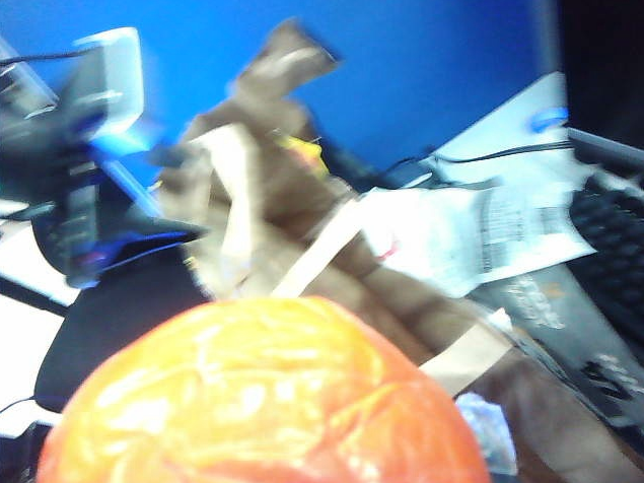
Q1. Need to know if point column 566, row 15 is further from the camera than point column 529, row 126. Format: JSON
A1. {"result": false}

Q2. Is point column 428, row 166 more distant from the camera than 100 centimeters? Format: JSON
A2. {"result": false}

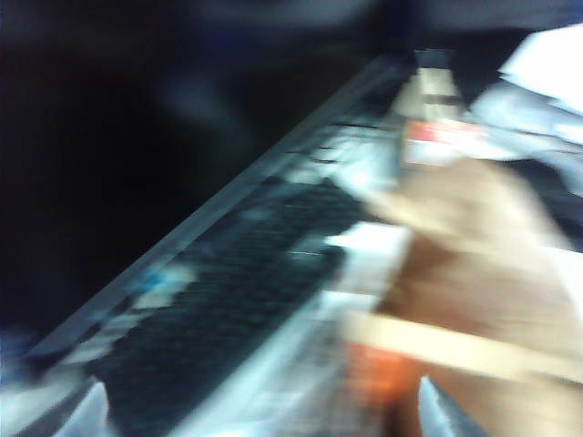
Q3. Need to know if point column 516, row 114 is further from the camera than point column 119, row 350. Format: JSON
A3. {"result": true}

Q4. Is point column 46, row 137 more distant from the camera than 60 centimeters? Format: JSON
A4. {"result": false}

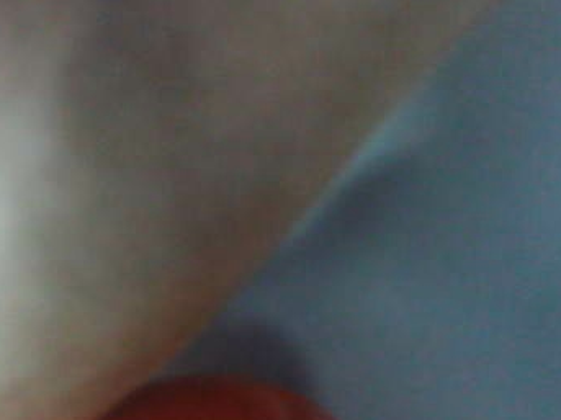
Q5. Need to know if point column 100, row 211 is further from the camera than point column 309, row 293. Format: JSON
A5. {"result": false}

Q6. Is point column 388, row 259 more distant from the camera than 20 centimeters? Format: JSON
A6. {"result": false}

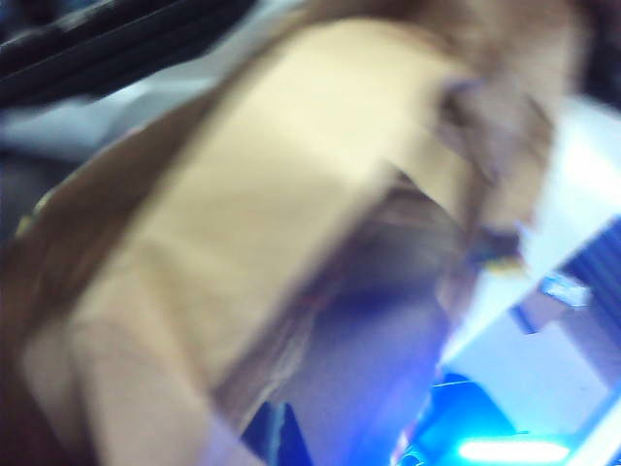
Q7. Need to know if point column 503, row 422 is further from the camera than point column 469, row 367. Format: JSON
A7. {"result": false}

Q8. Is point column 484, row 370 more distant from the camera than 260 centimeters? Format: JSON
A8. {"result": false}

